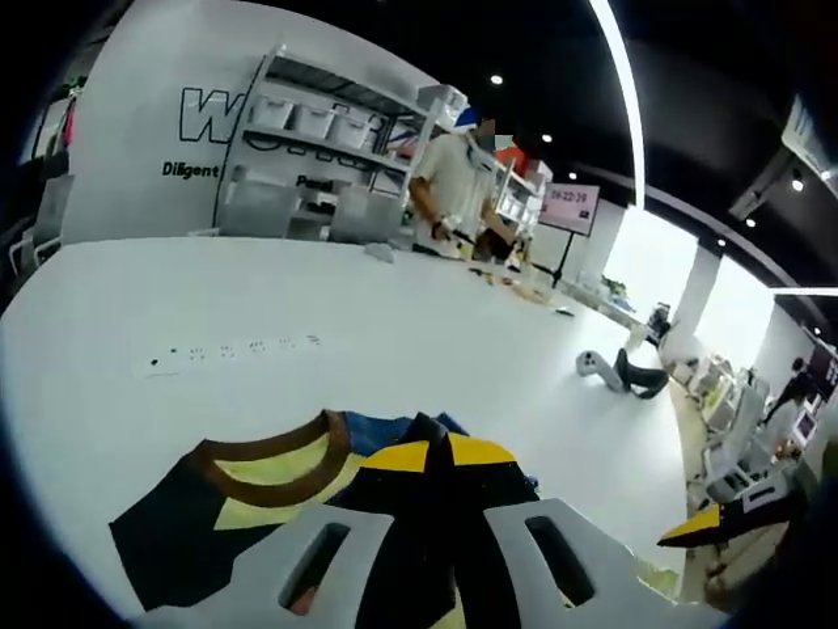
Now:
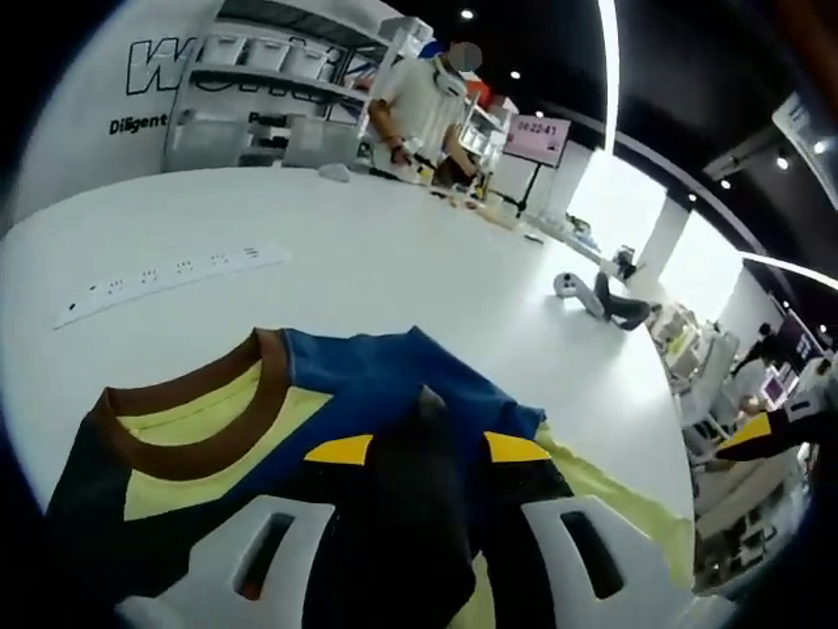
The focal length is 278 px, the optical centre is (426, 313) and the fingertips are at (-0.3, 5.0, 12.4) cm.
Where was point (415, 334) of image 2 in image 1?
[443, 419]
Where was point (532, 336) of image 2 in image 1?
[555, 413]
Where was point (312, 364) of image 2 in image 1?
[366, 438]
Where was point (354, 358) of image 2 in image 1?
[396, 434]
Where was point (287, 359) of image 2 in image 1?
[348, 433]
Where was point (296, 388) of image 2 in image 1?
[354, 454]
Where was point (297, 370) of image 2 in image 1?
[355, 441]
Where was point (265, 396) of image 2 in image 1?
[331, 458]
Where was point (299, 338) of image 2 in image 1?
[356, 418]
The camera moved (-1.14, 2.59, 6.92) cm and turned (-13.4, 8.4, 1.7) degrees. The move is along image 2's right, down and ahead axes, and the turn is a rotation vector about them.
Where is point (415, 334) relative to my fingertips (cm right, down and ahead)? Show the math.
Match in image 1: (443, 419)
Lens distortion: too large to triangulate
Depth by eye ~ 23.1 cm
Right of the camera = (x - centre x) * depth / focal length = (415 - 426) * 23.1 / 278 = -0.9 cm
Down from the camera = (y - centre y) * depth / focal length = (334 - 313) * 23.1 / 278 = 1.7 cm
From the fingertips = (right, down, depth) - fingertips = (-0.9, 1.7, 23.1) - (-0.3, 5.0, 12.4) = (-0.6, -3.3, 10.7) cm
Between the fingers? no
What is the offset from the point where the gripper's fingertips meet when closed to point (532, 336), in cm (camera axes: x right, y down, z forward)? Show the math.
Match in image 1: (555, 413)
Lens distortion: too large to triangulate
Depth by eye ~ 33.2 cm
Right of the camera ~ 13.4 cm
Down from the camera ~ 2.8 cm
From the fingertips = (right, down, depth) - fingertips = (13.4, 2.8, 33.2) - (-0.3, 5.0, 12.4) = (13.7, -2.2, 20.8) cm
Between the fingers? no
